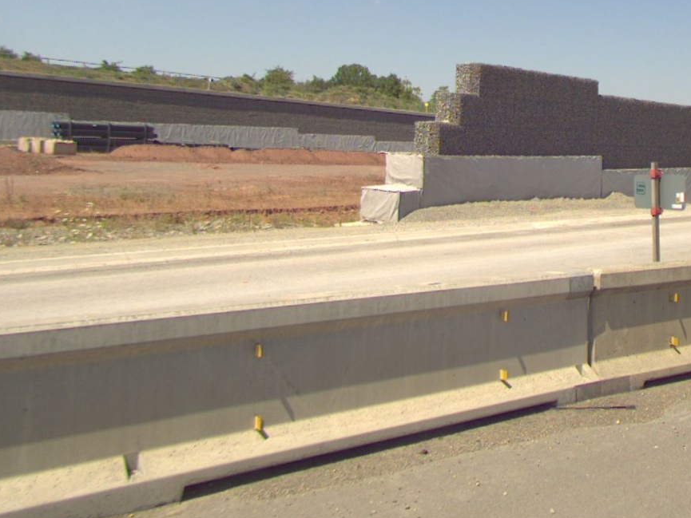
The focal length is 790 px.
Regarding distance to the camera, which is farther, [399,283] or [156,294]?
[399,283]

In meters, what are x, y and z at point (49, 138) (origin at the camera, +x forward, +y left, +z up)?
(51.75, 17.73, 7.23)

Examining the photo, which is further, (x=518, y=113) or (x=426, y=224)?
(x=518, y=113)

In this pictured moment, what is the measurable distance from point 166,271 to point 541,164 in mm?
19283

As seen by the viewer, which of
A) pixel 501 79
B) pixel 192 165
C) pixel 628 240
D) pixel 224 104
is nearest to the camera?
pixel 628 240

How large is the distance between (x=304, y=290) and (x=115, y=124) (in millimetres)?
49722

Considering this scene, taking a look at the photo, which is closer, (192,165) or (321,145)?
(192,165)

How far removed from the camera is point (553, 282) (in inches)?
417

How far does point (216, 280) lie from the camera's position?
35.4 feet

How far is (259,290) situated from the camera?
10075 mm

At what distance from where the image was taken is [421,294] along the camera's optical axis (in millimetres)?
9624

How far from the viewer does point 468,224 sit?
19.0 meters

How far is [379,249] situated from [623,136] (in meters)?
22.0

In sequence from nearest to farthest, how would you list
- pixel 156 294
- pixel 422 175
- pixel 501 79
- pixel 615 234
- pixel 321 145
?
1. pixel 156 294
2. pixel 615 234
3. pixel 422 175
4. pixel 501 79
5. pixel 321 145

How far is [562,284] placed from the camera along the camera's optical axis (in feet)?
34.3

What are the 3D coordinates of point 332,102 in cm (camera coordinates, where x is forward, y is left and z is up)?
(7604, 121, 1434)

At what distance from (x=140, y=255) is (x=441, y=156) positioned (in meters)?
12.7

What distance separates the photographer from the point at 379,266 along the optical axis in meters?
12.2

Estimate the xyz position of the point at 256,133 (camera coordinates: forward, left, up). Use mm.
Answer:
(70252, 7597, 10477)

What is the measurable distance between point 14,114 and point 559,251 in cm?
5134

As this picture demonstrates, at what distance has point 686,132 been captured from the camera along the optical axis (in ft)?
121

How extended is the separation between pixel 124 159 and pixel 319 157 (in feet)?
60.3

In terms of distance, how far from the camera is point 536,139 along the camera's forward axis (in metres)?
28.1
